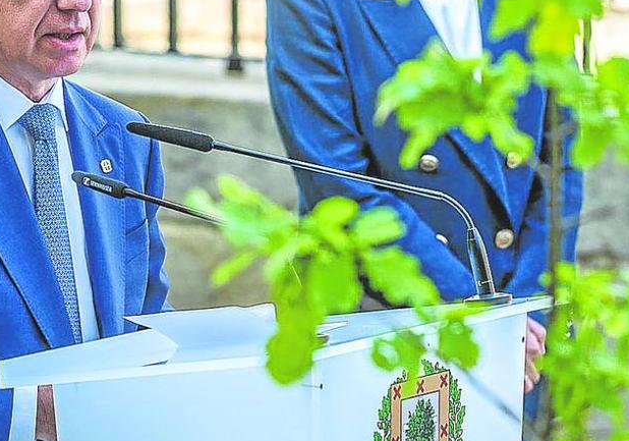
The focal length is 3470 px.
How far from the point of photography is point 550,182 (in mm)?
3041

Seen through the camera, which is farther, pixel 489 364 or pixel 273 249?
pixel 489 364

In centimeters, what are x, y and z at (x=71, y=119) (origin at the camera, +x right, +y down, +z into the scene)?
(-34, -14, 485)

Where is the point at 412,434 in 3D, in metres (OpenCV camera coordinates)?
(0.11, 0.23, 3.74)

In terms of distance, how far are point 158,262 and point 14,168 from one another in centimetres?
67

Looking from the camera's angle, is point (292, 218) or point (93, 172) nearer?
point (292, 218)

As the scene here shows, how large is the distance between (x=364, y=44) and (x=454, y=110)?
152 inches

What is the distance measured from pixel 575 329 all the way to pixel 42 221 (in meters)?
1.56

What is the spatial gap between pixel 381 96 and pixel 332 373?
0.82m

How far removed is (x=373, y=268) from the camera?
2.75 meters

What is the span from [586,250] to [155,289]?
16.0 ft

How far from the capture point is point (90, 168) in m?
4.80

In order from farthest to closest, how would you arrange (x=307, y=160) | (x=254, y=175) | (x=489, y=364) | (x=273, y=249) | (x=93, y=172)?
(x=254, y=175), (x=307, y=160), (x=93, y=172), (x=489, y=364), (x=273, y=249)

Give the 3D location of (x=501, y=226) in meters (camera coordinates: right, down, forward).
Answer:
(0.35, 0.01, 6.58)

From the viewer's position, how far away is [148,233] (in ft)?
16.6

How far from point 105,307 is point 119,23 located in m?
6.50

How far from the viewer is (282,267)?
2649mm

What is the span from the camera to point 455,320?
9.67 ft

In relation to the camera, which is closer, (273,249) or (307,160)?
(273,249)

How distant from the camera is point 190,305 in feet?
34.6

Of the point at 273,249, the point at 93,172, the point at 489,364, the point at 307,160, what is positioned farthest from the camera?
the point at 307,160

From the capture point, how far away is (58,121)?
4780 mm

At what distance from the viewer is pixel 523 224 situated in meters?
6.67
